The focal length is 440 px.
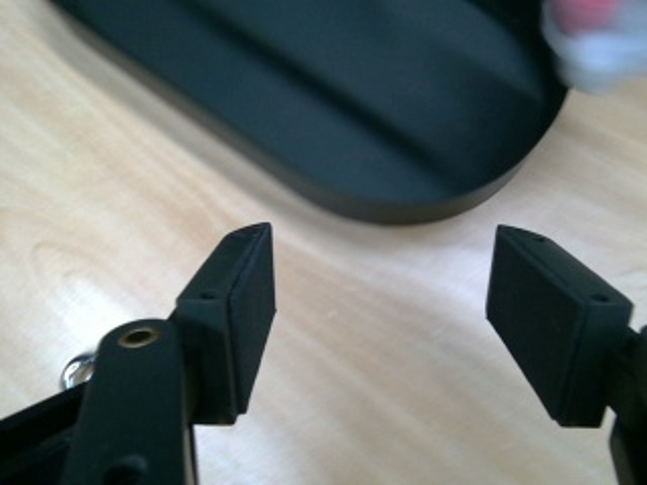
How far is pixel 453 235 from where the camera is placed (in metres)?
0.20

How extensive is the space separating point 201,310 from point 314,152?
14.9 cm

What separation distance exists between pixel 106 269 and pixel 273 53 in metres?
0.13

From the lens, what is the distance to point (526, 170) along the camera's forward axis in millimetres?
201

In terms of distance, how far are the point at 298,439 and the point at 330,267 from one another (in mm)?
71

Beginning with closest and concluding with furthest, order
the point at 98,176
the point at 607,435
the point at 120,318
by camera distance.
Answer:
the point at 607,435
the point at 120,318
the point at 98,176

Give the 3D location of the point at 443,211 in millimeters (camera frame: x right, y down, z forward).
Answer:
(51, -13, 182)

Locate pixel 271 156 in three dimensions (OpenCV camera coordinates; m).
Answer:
(-0.022, -0.037, 0.189)

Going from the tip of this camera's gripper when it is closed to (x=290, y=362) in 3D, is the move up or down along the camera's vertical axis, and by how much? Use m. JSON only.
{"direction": "down", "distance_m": 0.044}

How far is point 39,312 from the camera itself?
199mm

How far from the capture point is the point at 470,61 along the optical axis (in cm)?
21.6

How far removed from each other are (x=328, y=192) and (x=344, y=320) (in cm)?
5.5

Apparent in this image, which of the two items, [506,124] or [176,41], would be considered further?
[176,41]

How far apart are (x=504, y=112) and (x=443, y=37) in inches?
2.03

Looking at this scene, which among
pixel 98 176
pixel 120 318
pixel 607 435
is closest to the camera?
pixel 607 435

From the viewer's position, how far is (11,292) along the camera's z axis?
20.3 cm

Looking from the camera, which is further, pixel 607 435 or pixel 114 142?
pixel 114 142

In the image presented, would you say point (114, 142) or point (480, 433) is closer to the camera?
point (480, 433)

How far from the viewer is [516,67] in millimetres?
214

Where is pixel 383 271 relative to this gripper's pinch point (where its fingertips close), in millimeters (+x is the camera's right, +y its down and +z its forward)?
(12, 6, 81)

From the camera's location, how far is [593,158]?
201mm

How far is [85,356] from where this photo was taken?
19.2cm

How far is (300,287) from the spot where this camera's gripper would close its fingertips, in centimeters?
8.6

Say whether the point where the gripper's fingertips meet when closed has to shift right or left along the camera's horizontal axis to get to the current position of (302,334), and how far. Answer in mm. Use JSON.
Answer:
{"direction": "left", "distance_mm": 24}

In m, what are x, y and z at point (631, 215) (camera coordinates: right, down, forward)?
(0.141, -0.012, 0.192)

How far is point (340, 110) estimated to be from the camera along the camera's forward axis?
0.21 m

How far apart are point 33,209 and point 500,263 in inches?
8.35
